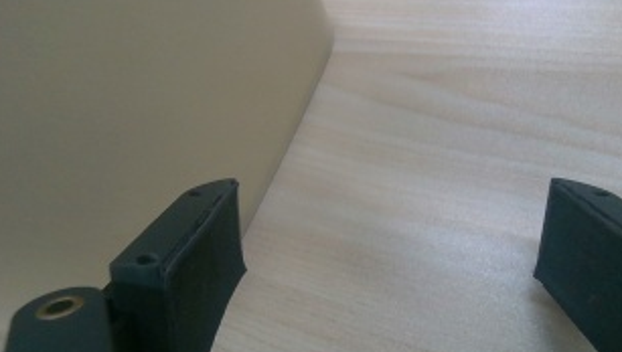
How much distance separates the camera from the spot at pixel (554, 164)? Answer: 118 mm
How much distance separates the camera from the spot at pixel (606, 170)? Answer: 112 mm
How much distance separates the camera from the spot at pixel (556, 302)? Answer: 103 mm
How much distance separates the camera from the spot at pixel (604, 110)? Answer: 120 mm
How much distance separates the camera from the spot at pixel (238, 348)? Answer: 129 mm
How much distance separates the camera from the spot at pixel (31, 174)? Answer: 89 mm
